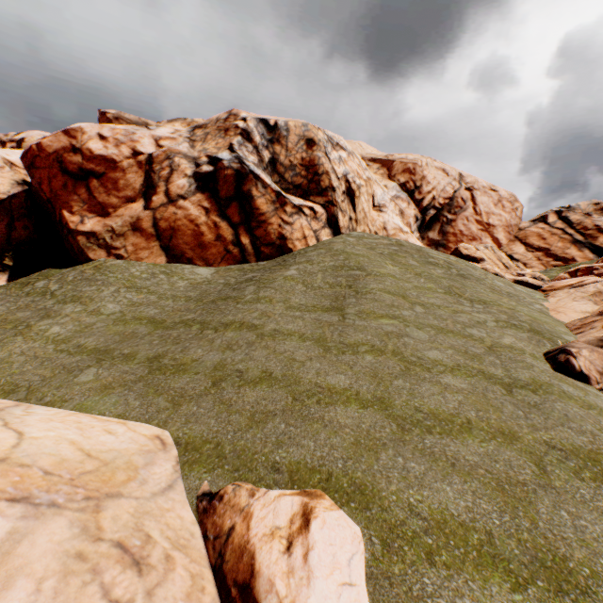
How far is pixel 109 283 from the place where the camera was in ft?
66.9

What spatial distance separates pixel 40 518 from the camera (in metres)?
4.66

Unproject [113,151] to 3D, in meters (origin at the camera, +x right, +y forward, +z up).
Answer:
(-15.25, 24.47, 12.20)

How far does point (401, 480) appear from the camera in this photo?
21.2 ft

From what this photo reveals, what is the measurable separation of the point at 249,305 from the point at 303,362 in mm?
6317

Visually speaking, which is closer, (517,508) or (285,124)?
(517,508)

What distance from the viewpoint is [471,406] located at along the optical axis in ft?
28.6

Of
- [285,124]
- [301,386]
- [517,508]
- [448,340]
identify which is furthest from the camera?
[285,124]

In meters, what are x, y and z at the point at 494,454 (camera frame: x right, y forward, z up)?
(4.53, 7.09, -3.60)

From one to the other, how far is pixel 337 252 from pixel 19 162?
104 ft

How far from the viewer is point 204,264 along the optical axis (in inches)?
998

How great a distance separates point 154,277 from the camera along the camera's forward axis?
22125mm

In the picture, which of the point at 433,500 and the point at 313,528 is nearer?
the point at 313,528

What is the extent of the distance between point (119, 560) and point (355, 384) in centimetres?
693

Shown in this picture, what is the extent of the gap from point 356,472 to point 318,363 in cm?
461

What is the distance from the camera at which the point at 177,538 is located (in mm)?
5449

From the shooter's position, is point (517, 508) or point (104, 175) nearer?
point (517, 508)

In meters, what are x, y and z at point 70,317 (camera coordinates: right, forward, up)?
(-12.83, 16.72, -0.91)

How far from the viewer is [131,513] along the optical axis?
5488 millimetres

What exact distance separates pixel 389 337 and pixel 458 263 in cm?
1725

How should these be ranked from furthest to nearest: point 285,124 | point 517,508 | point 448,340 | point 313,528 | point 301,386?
point 285,124
point 448,340
point 301,386
point 517,508
point 313,528

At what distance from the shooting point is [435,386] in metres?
9.56

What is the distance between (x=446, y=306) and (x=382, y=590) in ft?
46.2
